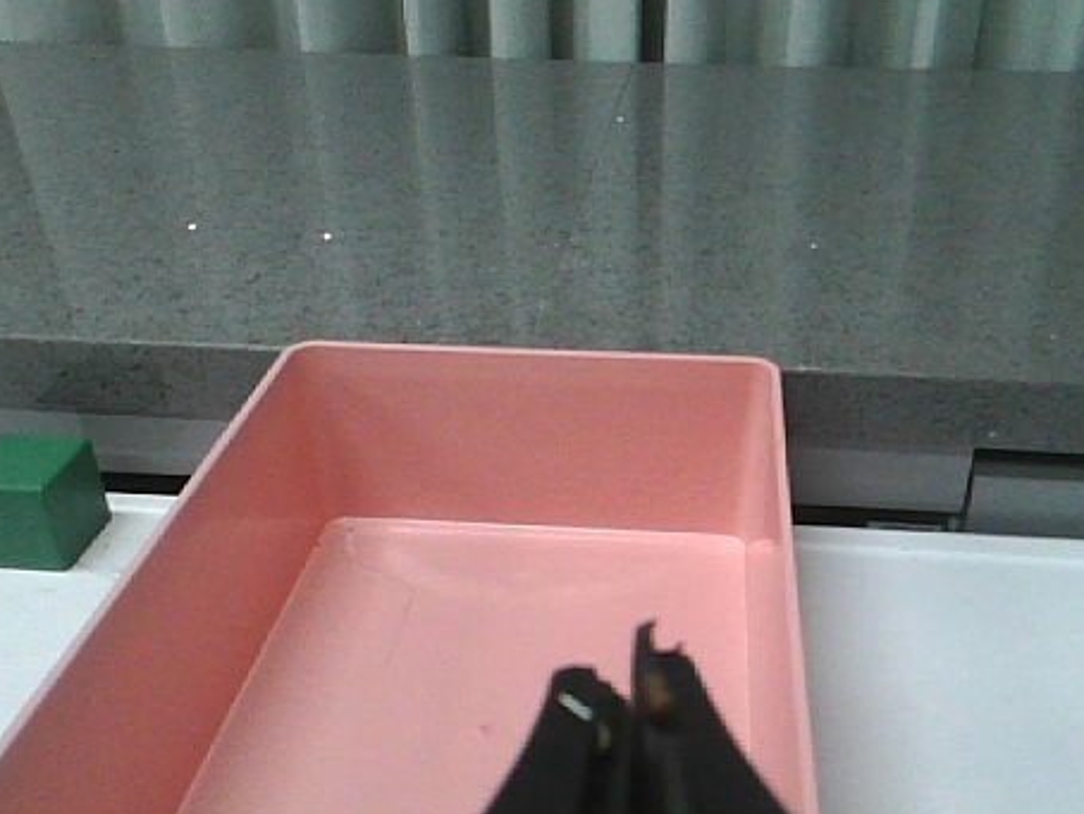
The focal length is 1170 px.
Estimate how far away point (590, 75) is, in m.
1.090
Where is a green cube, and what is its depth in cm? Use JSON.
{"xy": [29, 504], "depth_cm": 56.9}
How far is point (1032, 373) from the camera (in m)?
0.575
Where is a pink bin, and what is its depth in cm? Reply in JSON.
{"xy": [290, 710], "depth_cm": 49.7}
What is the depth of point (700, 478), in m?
0.589
